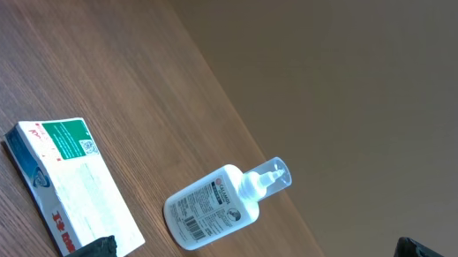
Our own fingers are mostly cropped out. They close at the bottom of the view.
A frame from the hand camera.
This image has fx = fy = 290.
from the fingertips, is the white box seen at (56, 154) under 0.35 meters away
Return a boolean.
true
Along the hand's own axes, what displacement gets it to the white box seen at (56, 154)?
left 0.148 meters, down 0.022 meters, forward 0.115 meters
